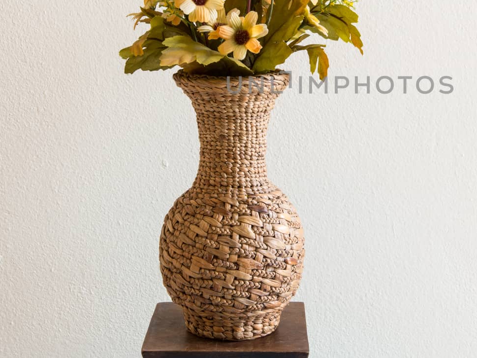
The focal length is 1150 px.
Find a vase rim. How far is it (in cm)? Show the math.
Position in the image: (234, 83)
Opposite edges: (174, 82), (289, 83)
Apparent span = sqrt((289 - 174)^2 + (83 - 82)^2) = 115 px
Actual span: about 13.0 cm
Depth = focal length * actual span / apparent span = 1150 * 13.0 / 115 = 130.0 cm
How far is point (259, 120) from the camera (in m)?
1.34
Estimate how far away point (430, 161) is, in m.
1.69
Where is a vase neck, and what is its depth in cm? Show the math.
Position in the image: (231, 132)
Opposite edges: (225, 79), (238, 192)
Apparent span = sqrt((238 - 225)^2 + (192 - 79)^2) = 114 px
Actual span: about 13.2 cm
Depth = focal length * actual span / apparent span = 1150 * 13.2 / 114 = 133.2 cm
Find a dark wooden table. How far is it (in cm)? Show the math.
Position in the image: (200, 347)
Opposite edges: (144, 338), (306, 338)
Apparent span = 306 - 144 = 162 px
Actual span: about 18.8 cm
Depth = focal length * actual span / apparent span = 1150 * 18.8 / 162 = 133.5 cm
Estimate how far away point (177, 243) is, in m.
1.31
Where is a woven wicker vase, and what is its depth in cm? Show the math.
Position in the image: (231, 218)
Opposite edges: (231, 339), (234, 81)
Apparent span = sqrt((234 - 231)^2 + (339 - 81)^2) = 258 px
Actual span: about 29.5 cm
Depth = focal length * actual span / apparent span = 1150 * 29.5 / 258 = 131.5 cm
